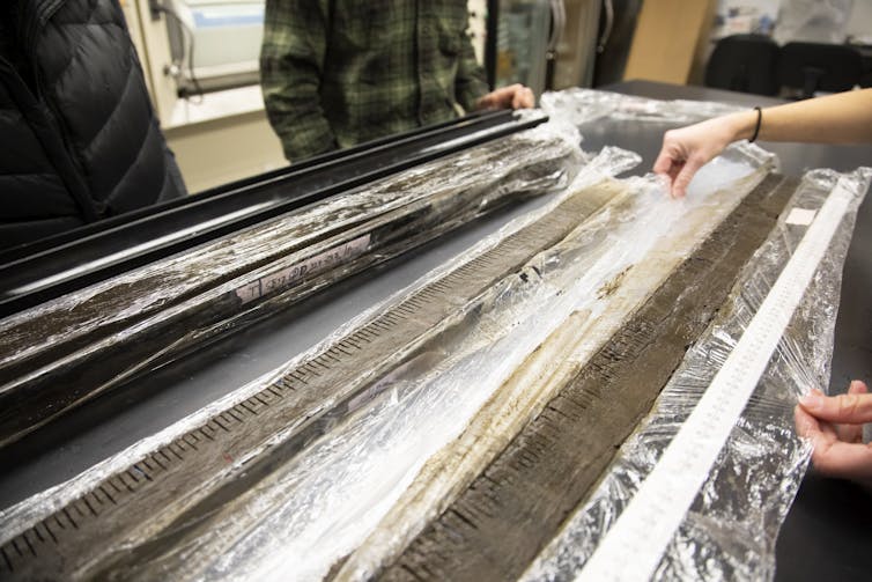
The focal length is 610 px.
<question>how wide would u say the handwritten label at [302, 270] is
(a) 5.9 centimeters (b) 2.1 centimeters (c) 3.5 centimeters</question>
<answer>(b) 2.1 centimeters</answer>
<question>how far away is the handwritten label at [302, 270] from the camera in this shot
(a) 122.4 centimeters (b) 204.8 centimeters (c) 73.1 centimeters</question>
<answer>(c) 73.1 centimeters</answer>
